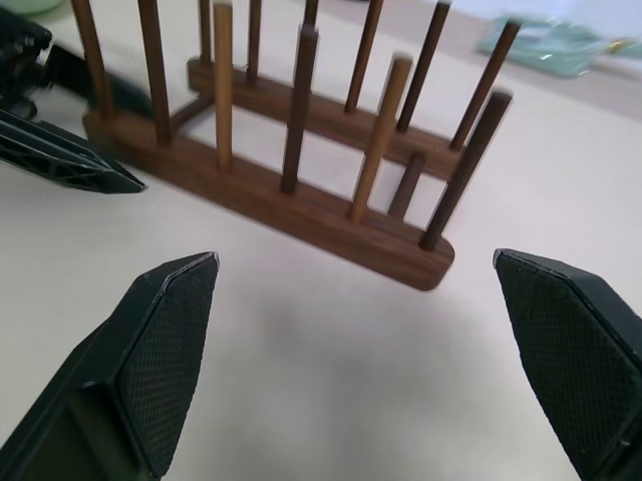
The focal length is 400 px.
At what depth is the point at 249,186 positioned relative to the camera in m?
0.191

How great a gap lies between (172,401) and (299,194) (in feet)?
0.428

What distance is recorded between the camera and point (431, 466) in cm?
12.1

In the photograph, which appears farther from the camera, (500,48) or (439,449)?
(500,48)

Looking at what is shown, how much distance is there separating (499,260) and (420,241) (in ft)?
0.252

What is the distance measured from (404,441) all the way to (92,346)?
103 millimetres

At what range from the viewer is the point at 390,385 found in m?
0.140

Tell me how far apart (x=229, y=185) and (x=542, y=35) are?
0.429 metres

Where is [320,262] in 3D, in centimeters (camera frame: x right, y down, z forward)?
(0.2, 1.0, 18.2)

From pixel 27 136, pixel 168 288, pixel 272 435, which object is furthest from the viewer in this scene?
pixel 27 136

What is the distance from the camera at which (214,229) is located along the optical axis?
0.189m

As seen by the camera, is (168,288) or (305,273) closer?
(168,288)

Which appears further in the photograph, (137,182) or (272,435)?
(137,182)

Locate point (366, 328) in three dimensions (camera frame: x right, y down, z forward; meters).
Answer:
(0.020, 0.035, 0.159)

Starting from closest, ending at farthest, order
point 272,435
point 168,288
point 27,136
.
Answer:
point 168,288 → point 272,435 → point 27,136

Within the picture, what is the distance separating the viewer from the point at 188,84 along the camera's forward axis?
0.282 meters

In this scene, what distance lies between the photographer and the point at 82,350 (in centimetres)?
6.2

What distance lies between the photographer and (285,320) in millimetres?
157

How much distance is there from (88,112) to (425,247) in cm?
18.6

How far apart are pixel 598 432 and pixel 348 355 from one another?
91 millimetres

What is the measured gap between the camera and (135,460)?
0.064 meters

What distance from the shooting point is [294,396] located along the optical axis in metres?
0.134

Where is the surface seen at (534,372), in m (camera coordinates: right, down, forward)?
(0.047, 0.028, 0.084)
